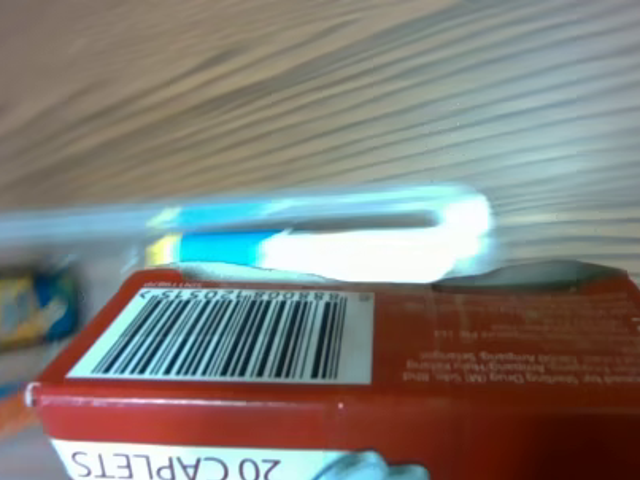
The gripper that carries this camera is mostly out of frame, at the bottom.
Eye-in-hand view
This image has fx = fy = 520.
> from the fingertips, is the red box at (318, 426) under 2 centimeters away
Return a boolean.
false
